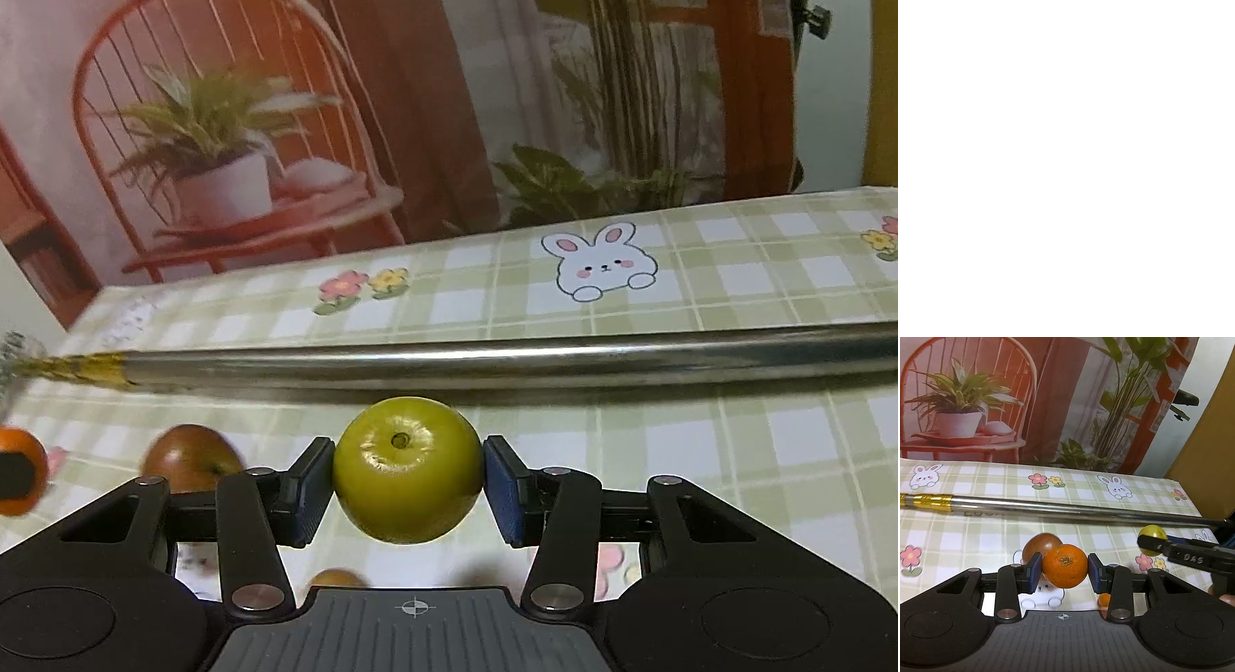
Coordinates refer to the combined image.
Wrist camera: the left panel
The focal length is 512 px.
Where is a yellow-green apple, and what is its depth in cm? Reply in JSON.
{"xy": [404, 470], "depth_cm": 12.2}
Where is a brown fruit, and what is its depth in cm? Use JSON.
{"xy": [190, 455], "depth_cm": 23.8}
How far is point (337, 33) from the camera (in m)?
0.471
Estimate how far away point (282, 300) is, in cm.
42.5
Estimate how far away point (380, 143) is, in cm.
56.3
